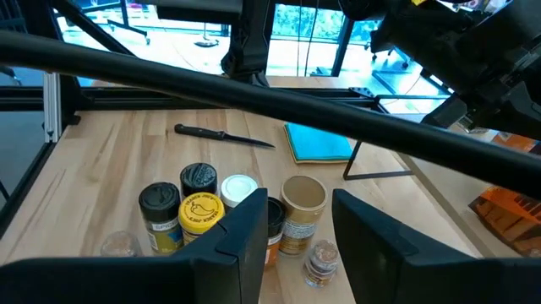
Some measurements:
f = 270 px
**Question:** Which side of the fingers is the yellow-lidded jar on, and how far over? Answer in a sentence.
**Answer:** That's 9.1 cm to the left.

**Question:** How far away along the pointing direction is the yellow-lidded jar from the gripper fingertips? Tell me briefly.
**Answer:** About 15.9 cm, forward only.

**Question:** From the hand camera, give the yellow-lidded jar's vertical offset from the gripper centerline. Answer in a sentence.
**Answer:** Jog 10.8 cm down.

